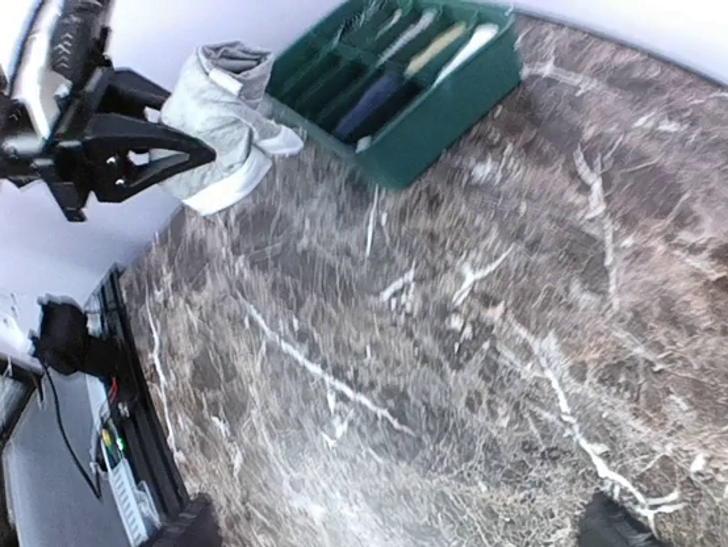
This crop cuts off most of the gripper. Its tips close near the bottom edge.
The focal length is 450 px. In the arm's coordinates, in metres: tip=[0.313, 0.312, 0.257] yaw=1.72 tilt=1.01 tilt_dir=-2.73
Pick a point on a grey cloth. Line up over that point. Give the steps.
Grey cloth: at (213, 104)
Where the gripper would land: (531, 540)
Error right in the picture ~ -0.100 m
Error up in the picture ~ 0.203 m
Picture right, in the arm's axes = (cos(yaw), sin(yaw)) = (cos(1.72), sin(1.72)) = (-0.149, 0.989)
Picture up, in the arm's axes = (-sin(yaw), cos(yaw)) = (-0.989, -0.149)
Move = error right * picture right + error up * picture up = -0.100 * (-0.149, 0.989) + 0.203 * (-0.989, -0.149) = (-0.186, -0.129) m
Target = tip + move = (0.313, 0.312) + (-0.186, -0.129) = (0.127, 0.183) m
Distance to move = sqrt((-0.186)**2 + (-0.129)**2) = 0.226 m
Lined up to begin with (within 0.02 m)? 0.226 >= 0.02, so no
